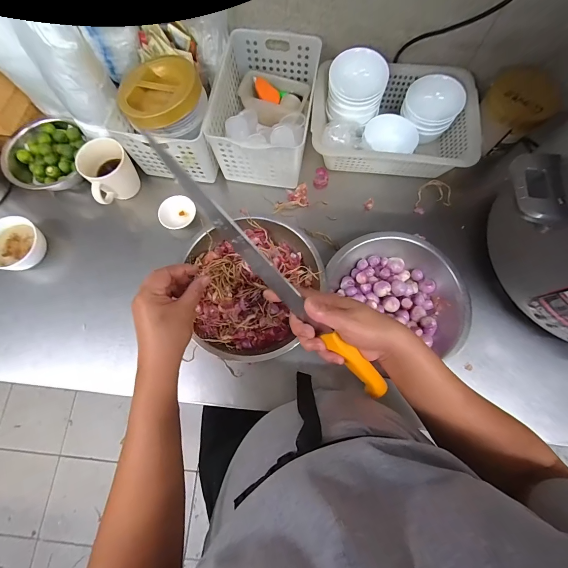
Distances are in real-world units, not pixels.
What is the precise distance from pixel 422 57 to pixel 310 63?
234 millimetres

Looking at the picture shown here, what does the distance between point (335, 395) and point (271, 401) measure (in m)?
0.18

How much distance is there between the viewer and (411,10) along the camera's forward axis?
21.20 inches

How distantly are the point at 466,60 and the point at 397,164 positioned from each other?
0.26m

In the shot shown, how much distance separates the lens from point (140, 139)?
1.825ft

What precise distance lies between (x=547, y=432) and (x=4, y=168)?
44.56 inches

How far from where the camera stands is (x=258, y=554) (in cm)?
21.3

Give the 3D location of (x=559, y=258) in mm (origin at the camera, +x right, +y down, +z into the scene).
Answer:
(381, -35, 415)

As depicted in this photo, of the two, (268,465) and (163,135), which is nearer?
(268,465)

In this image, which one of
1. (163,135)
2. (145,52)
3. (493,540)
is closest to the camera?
(493,540)

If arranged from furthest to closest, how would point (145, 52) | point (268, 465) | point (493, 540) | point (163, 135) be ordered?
point (145, 52) > point (163, 135) > point (268, 465) > point (493, 540)

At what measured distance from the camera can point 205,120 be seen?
1.769ft

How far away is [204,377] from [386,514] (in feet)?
1.31

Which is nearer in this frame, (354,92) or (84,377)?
(84,377)

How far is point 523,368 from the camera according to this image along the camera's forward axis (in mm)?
544

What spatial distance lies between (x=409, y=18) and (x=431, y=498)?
0.73 meters

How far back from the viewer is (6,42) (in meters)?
0.45

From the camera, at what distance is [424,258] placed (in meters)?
0.56

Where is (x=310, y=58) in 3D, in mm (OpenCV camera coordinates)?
(55, -466, 619)

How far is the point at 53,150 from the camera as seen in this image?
0.63 meters

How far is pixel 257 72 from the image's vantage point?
25.95 inches

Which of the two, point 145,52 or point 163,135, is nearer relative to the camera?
point 163,135

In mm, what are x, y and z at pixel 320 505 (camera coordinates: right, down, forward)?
(27, 164, 222)
